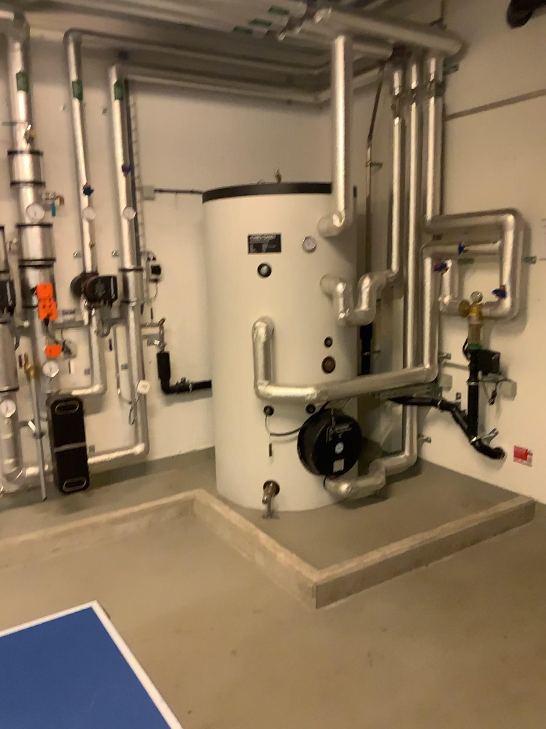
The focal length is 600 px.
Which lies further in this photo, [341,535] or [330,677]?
[341,535]

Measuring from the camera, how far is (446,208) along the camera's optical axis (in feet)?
12.6

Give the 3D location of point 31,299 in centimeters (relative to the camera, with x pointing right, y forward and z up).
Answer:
(-151, 379, 36)

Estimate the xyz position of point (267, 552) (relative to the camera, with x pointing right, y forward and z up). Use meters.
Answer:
(-0.02, 3.11, -1.00)

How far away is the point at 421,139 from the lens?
3.88m

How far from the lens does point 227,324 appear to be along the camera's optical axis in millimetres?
3695

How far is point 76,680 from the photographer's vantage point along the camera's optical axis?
1.21 m

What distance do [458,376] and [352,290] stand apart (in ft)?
3.11

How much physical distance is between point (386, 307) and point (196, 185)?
161 cm

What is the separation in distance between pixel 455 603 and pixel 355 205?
2.85 m

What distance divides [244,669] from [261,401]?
1.61m

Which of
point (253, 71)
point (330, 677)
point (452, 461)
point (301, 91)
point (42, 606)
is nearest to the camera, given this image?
point (330, 677)

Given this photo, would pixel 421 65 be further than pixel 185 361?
No

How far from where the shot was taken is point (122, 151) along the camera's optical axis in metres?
4.00

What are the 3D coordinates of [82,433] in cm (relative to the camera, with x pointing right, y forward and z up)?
(-118, 377, -48)

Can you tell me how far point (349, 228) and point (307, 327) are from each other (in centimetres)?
128

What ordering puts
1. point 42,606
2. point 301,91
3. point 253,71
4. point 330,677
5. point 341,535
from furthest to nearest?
1. point 301,91
2. point 253,71
3. point 341,535
4. point 42,606
5. point 330,677

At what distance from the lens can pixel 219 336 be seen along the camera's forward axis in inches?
149

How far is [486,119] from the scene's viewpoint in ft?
11.5

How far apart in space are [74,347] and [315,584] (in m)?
2.25

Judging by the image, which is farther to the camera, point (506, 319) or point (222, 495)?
point (222, 495)

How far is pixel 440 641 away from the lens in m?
2.47

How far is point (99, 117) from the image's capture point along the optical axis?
12.8 ft
